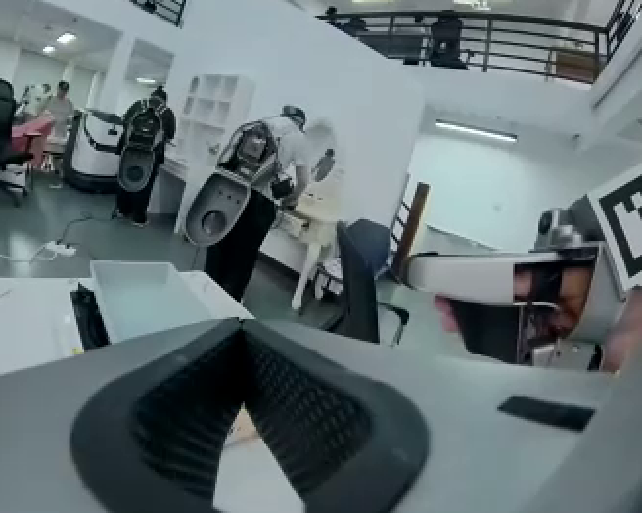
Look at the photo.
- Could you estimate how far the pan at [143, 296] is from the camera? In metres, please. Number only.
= 0.485
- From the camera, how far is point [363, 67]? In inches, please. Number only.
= 90.7
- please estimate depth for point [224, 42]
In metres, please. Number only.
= 2.824
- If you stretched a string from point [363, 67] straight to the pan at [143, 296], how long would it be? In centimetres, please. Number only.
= 261.4
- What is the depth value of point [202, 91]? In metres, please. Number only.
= 2.893
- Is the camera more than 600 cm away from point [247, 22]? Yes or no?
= no
